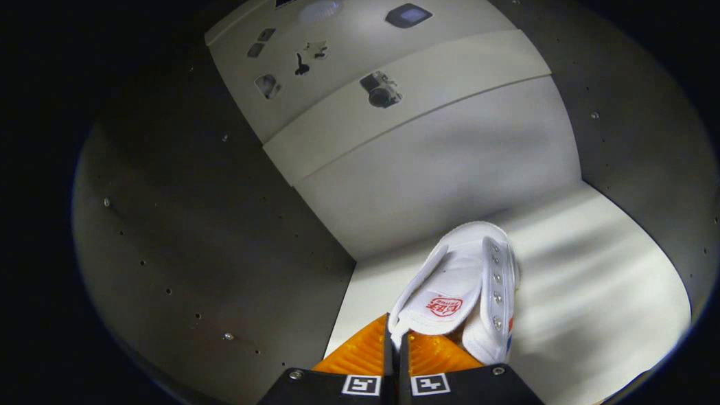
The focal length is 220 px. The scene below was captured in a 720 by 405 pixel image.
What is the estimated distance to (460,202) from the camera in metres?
0.240

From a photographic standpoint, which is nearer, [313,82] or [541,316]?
[541,316]

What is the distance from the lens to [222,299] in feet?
0.466

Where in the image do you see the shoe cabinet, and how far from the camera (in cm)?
(213, 241), 16.3 cm

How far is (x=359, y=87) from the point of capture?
0.209 meters

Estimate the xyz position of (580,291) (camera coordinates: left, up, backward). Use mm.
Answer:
(-158, -71, -90)

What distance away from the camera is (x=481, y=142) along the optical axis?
201 millimetres

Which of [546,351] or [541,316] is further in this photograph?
[541,316]

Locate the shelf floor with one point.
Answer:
(604,289)

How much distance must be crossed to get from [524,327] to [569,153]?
0.730 feet

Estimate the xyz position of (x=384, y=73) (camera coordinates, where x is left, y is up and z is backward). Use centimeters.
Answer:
(-1.8, 15.2, -19.5)

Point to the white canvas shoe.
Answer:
(460, 289)

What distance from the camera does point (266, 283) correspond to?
7.39 inches

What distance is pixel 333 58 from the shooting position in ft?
0.651

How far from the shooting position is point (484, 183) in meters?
0.221

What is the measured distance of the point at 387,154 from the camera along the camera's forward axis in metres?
0.235

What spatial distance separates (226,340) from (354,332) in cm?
13.5

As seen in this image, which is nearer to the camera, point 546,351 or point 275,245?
point 546,351

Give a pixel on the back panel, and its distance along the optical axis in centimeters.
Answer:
[445, 179], 23.1 centimeters

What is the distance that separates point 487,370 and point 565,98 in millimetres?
271

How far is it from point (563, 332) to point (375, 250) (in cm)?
25.6
